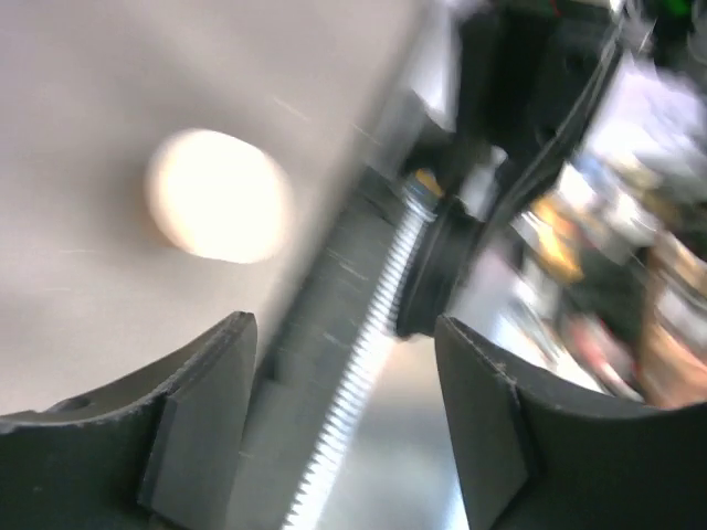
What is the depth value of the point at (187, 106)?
Looking through the camera, the point at (187, 106) is about 37.7 centimeters away.
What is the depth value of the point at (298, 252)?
Looking through the camera, the point at (298, 252) is about 45.9 centimeters away.
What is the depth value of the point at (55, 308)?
Looking through the camera, the point at (55, 308) is about 30.9 centimeters away.
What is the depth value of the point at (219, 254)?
Looking through the camera, the point at (219, 254) is about 32.3 centimeters away.
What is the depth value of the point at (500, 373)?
Looking through the camera, the point at (500, 373) is about 9.0 centimeters away.
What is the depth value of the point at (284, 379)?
Looking through the camera, the point at (284, 379) is about 44.7 centimeters away.
